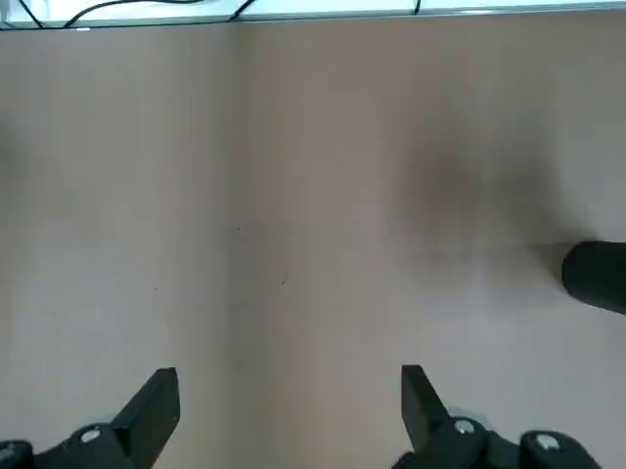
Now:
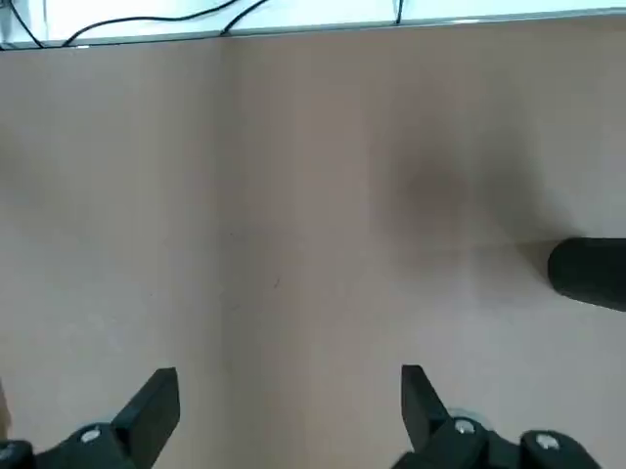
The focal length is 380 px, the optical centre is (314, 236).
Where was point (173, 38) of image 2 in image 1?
[180, 22]
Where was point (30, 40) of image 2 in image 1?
[30, 20]
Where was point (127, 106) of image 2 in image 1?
[131, 94]
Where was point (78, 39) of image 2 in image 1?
[81, 20]
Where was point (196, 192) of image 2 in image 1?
[202, 185]
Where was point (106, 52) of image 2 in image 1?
[109, 35]
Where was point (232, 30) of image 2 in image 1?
[243, 15]
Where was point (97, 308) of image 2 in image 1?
[99, 301]
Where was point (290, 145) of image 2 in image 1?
[301, 138]
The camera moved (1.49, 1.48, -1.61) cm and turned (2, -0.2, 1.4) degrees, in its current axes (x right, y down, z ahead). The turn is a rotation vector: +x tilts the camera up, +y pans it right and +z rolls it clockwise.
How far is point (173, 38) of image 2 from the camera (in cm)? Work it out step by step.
Same point in image 1: (180, 22)
Lens distortion: small
Without the rotation = (180, 22) rotated by (-2, 0.2, -1.4) degrees = (179, 43)
Disparity in x = 179 - 173 = 6 px, too small to triangulate
Depth: about 58.6 cm
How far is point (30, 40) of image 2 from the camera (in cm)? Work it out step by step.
Same point in image 1: (30, 20)
Lens distortion: small
Without the rotation = (30, 20) rotated by (-2, 0.2, -1.4) degrees = (32, 45)
Disparity in y = 45 - 40 = 5 px, too small to triangulate
Depth: about 58.7 cm
